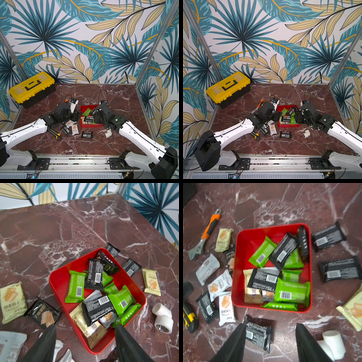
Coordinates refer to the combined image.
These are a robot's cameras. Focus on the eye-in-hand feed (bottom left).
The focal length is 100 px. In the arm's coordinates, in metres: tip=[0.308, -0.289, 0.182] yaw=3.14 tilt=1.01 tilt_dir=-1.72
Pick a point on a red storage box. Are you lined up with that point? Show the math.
Red storage box: at (57, 282)
Where the gripper would land, going straight down: (69, 332)
Gap right in the picture ≈ -0.041 m
Gap up in the picture ≈ 0.116 m
Picture right, in the arm's axes = (cos(yaw), sin(yaw)) = (cos(3.14), sin(3.14)) = (-1.000, 0.002)
Picture up, in the arm's axes = (-sin(yaw), cos(yaw)) = (-0.002, -1.000)
Move = gap right · picture right + gap up · picture up = -0.041 · (-1.000, 0.002) + 0.116 · (-0.002, -1.000) = (0.041, -0.116) m
Target = tip + move = (0.308, -0.289) + (0.041, -0.116) = (0.349, -0.405) m
Distance to move = √(0.041² + (-0.116)²) = 0.123 m
Lined up (within 0.02 m)? 0.123 ≥ 0.02, so no
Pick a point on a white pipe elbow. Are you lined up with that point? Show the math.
White pipe elbow: at (163, 317)
Where the gripper would land, going straight down: (69, 332)
Gap right in the picture ≈ 0.247 m
Gap up in the picture ≈ 0.030 m
Picture right, in the arm's axes = (cos(yaw), sin(yaw)) = (cos(3.14), sin(3.14)) = (-1.000, 0.002)
Picture up, in the arm's axes = (-sin(yaw), cos(yaw)) = (-0.002, -1.000)
Move = gap right · picture right + gap up · picture up = 0.247 · (-1.000, 0.002) + 0.030 · (-0.002, -1.000) = (-0.247, -0.030) m
Target = tip + move = (0.308, -0.289) + (-0.247, -0.030) = (0.061, -0.319) m
Distance to move = √((-0.247)² + (-0.030)²) = 0.249 m
Lined up (within 0.02 m)? 0.249 ≥ 0.02, so no
